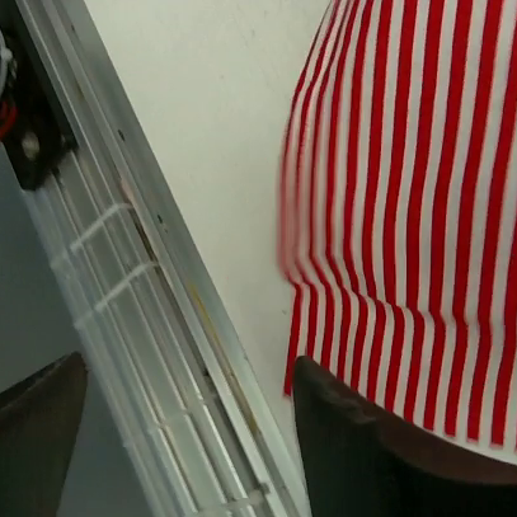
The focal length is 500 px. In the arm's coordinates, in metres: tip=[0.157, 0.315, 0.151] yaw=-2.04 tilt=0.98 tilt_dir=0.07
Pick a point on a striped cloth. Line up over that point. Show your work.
Striped cloth: at (446, 206)
Going straight down, the gripper lands at: (354, 328)
Error right in the image ≈ 0.042 m
Error up in the image ≈ 0.058 m
Image right, in the arm's axes = (cos(yaw), sin(yaw)) = (cos(-2.04), sin(-2.04)) = (-0.452, -0.892)
Image up, in the arm's axes = (-sin(yaw), cos(yaw)) = (0.892, -0.452)
Move = error right × image right + error up × image up = 0.042 × (-0.452, -0.892) + 0.058 × (0.892, -0.452) = (0.033, -0.064) m
Goal = tip + move = (0.157, 0.315) + (0.033, -0.064) = (0.190, 0.251) m
Distance to move = √(0.033² + (-0.064)²) = 0.072 m
Lined up to begin with (within 0.02 m)? 0.072 ≥ 0.02, so no
